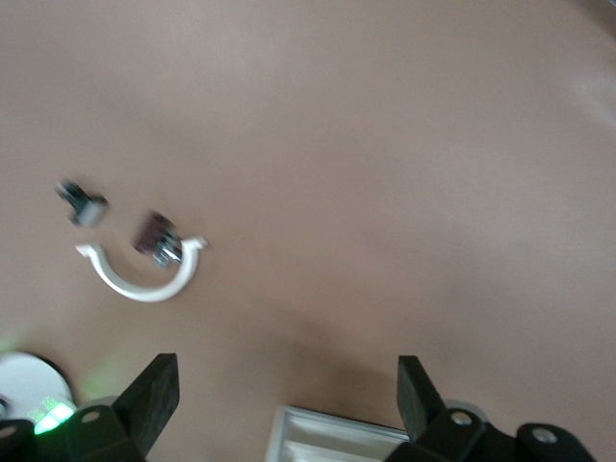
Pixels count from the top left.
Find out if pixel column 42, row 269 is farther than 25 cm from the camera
yes
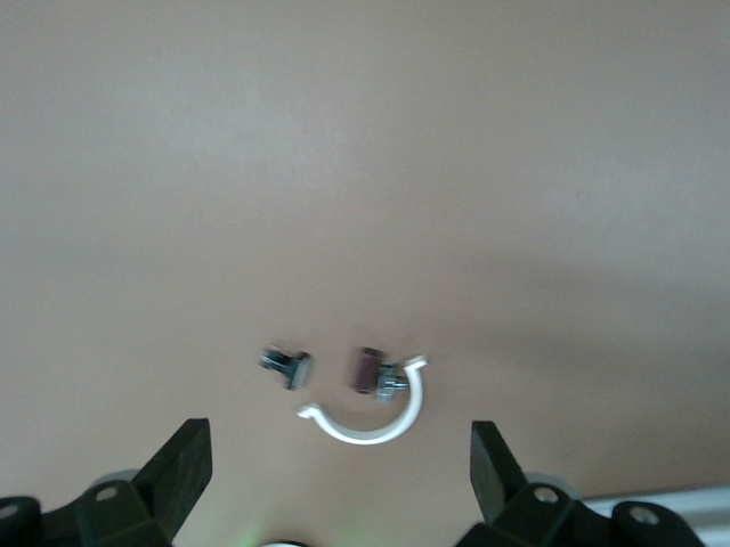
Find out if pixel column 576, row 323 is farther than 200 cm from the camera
no
